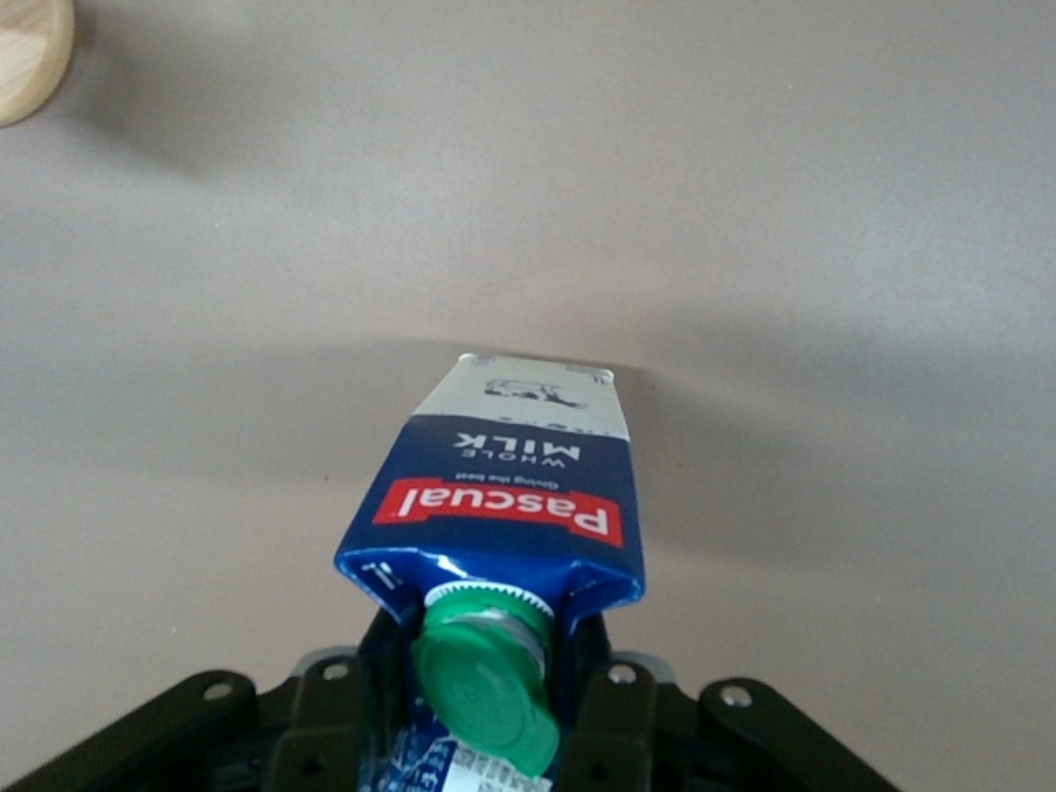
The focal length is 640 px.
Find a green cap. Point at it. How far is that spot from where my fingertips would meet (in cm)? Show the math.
Where the fingertips would meet: pixel (493, 644), depth ≈ 16.4 cm
Green cap: pixel (482, 647), depth ≈ 12.4 cm
Forward = object depth - fingertip depth = 12.4 - 16.4 = -4.0 cm
Right of the fingertips ≈ 0.1 cm
Down from the fingertips ≈ -1.5 cm
Distance = √(forward² + right² + down²) = √((-4.0)² + 0.1² + (-1.5)²) = 4.3 cm
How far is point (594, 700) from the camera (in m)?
0.11
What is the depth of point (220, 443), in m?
0.40
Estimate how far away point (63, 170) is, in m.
0.36
